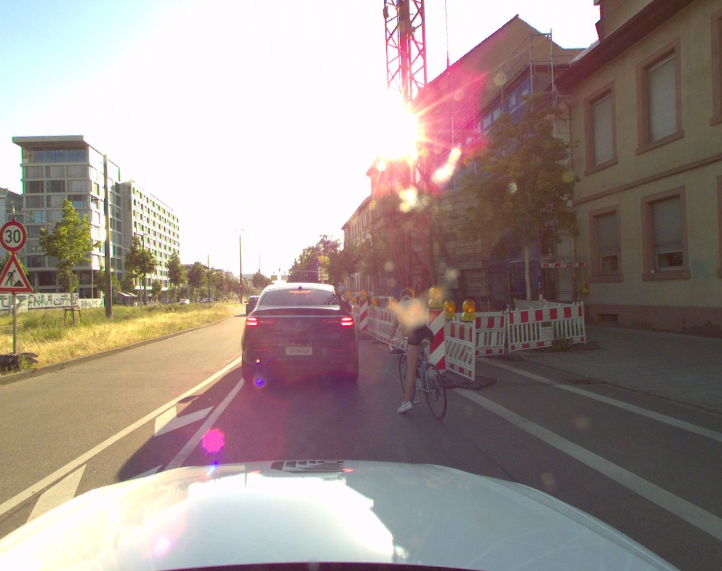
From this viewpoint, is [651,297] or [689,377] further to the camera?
[651,297]

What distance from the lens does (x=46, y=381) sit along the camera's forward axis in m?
7.36

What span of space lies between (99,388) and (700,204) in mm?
14038

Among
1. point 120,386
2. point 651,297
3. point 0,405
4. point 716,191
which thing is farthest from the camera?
point 651,297

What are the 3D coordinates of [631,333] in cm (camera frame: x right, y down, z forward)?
(721, 130, 1343)

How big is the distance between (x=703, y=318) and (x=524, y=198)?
5241 mm

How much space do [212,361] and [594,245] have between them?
12.9m

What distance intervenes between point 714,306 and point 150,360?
13.4m

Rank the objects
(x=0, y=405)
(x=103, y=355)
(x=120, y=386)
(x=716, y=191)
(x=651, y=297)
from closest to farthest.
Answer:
(x=0, y=405) < (x=120, y=386) < (x=103, y=355) < (x=716, y=191) < (x=651, y=297)

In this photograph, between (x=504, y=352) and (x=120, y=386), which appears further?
(x=504, y=352)

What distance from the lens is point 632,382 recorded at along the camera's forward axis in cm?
791

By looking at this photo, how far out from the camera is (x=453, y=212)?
686 inches

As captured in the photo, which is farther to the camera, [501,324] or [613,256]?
[613,256]

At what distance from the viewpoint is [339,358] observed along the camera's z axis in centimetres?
713

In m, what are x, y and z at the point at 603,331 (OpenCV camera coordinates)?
(6.94, 1.33, 14.32)

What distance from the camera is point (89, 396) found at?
6.34 meters

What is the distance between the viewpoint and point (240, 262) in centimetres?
7188

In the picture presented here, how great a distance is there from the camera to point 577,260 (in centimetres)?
1691

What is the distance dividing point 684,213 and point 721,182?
3.70ft

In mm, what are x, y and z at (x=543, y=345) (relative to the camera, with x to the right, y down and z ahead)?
(4128, 1381, 11191)

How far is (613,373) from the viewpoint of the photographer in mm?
8748

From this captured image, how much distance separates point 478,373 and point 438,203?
32.8 ft

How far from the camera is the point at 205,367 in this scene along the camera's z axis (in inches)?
353
